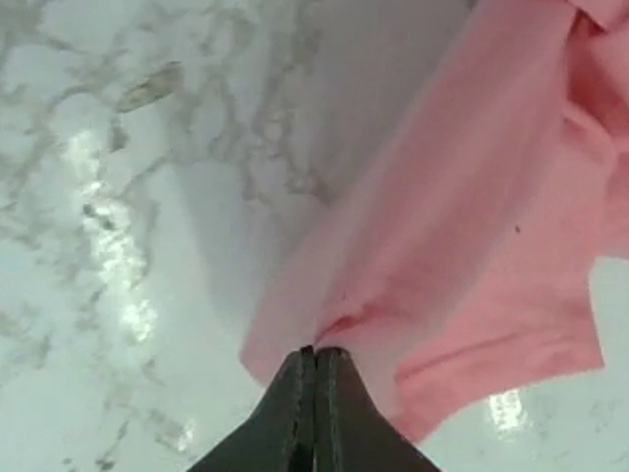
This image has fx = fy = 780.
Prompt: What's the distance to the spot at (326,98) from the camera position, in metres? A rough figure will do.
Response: The estimated depth of the spot at (326,98) from the camera is 0.28 m.

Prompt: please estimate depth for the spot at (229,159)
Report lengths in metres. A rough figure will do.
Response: The distance from the camera to the spot at (229,159) is 0.28 m.

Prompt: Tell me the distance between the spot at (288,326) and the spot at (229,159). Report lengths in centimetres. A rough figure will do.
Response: Going straight from the spot at (288,326) to the spot at (229,159) covers 6 cm.

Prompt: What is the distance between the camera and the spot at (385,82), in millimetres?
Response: Measured from the camera, the spot at (385,82) is 278 mm away.

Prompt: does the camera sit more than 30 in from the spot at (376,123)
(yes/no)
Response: No.

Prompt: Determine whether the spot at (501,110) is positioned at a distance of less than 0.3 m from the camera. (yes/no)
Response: Yes.

